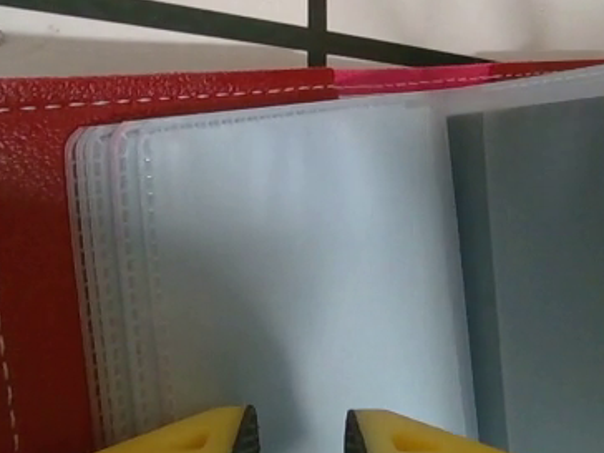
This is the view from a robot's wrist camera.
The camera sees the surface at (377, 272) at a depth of 11 centimeters.
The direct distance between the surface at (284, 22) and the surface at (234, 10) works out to 1 centimeter.
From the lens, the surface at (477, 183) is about 11 centimeters away.
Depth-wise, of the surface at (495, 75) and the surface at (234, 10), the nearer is the surface at (234, 10).
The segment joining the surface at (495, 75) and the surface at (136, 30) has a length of 7 centimeters.
